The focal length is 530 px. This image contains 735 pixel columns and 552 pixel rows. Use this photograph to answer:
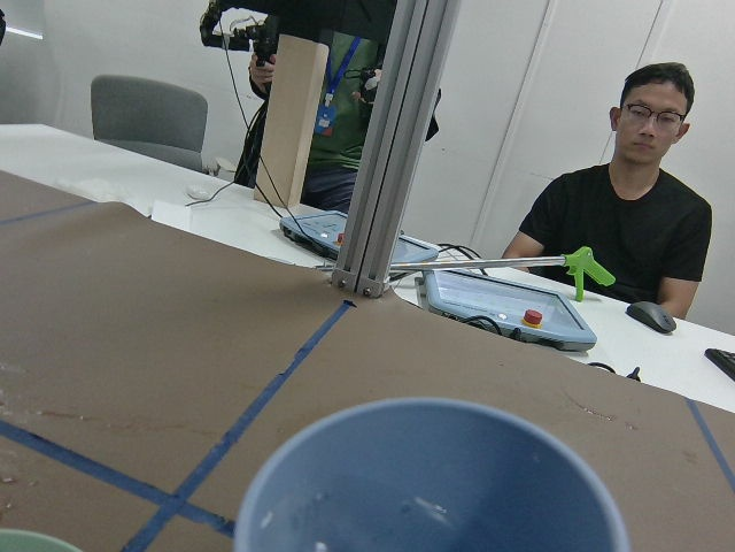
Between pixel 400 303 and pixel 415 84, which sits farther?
pixel 400 303

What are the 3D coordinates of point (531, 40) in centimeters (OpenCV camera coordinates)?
(69.4, -99.8, 227.2)

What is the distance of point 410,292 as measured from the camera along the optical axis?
38.69 inches

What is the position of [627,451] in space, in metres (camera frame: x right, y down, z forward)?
(0.230, 0.158, 0.473)

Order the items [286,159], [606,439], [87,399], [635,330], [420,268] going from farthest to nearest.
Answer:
[286,159], [635,330], [420,268], [606,439], [87,399]

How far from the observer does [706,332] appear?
3.940 ft

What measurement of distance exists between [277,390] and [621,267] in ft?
4.26

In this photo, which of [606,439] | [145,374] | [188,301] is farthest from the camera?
[188,301]

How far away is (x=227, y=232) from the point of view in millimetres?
1058

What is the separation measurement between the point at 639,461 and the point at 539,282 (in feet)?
2.61

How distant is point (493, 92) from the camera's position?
92.93 inches

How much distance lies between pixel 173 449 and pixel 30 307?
0.21 meters

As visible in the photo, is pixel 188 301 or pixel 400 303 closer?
pixel 188 301

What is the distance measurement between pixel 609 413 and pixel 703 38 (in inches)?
87.26

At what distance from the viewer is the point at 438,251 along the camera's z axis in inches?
44.74

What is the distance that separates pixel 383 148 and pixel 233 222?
0.62 m

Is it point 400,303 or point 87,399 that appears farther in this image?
point 400,303

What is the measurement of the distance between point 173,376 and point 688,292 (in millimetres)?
1423

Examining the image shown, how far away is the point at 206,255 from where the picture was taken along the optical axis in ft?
2.13

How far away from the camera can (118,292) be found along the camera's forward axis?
20.27 inches

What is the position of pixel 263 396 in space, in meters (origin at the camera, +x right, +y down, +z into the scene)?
(-0.083, 0.096, 0.417)

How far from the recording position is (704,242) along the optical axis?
4.646ft

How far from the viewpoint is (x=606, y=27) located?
2188 mm
